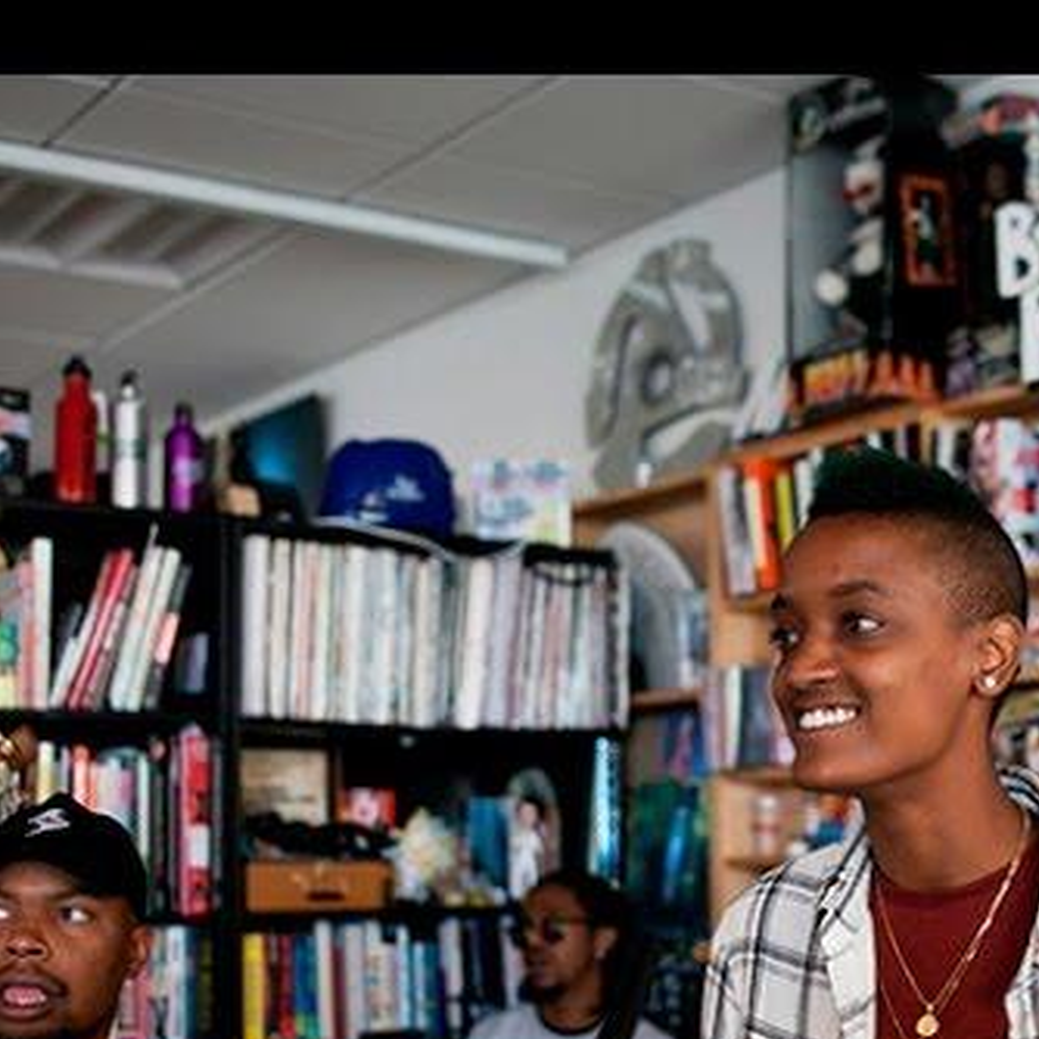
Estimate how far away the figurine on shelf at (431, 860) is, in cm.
442.2
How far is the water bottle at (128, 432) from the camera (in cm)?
379.7
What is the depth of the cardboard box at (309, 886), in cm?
407.8
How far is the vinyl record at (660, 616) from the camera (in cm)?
470.7
